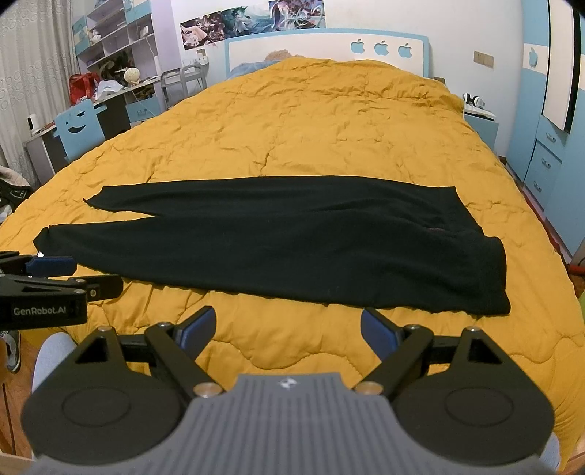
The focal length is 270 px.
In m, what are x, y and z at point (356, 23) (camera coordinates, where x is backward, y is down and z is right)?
(-1.441, -1.603, 0.479)

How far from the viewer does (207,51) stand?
6.060 feet

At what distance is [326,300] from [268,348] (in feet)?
0.29

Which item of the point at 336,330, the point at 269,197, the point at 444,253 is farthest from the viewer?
the point at 269,197

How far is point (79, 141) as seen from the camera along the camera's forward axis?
5.051 ft

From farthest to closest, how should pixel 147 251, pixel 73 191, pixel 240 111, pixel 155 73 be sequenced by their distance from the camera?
pixel 155 73, pixel 240 111, pixel 73 191, pixel 147 251

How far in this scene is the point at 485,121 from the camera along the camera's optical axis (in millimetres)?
1297

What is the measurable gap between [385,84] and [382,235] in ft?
4.10

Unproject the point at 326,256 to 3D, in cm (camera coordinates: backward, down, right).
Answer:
(-36.4, 1.5, 4.9)

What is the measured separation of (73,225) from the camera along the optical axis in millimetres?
488

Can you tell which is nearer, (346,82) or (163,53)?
(346,82)

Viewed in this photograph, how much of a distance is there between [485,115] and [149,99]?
8.378ft

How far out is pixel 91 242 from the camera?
1.410 ft

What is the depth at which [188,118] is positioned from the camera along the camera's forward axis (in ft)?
3.56

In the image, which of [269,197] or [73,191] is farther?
[73,191]

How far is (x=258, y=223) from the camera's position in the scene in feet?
1.41

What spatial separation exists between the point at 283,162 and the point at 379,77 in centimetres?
107.1

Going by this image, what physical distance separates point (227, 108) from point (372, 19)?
1323 mm

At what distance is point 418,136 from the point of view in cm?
76.5

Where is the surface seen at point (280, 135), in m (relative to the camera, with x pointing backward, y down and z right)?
(-0.828, -0.352, -0.029)

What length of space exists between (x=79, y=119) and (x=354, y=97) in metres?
1.99

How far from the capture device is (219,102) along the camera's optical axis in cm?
121.7
